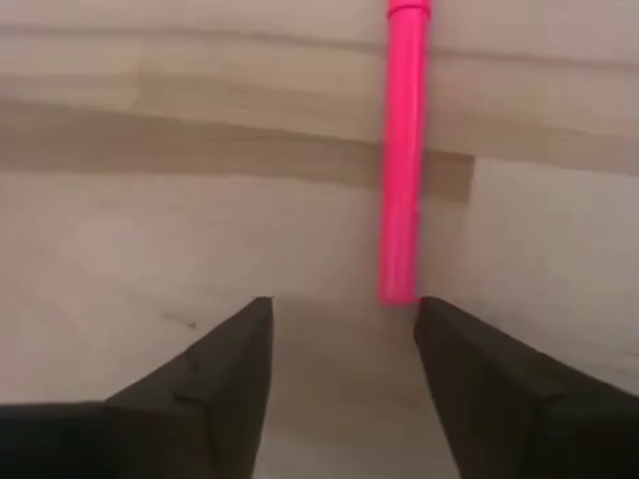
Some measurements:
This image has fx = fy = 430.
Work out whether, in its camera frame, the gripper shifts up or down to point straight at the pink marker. up
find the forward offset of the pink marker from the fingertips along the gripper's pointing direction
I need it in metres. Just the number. 0.012
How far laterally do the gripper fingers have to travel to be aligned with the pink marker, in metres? 0.012 right
